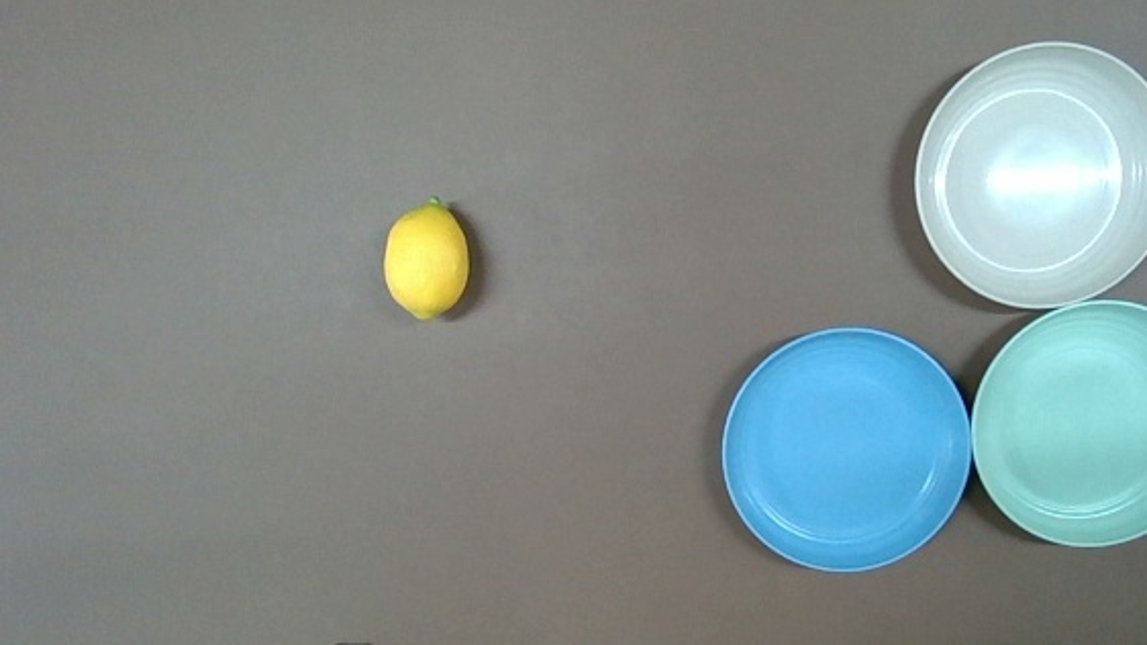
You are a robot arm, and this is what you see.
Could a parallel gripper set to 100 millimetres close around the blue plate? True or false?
false
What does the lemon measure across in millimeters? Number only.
67
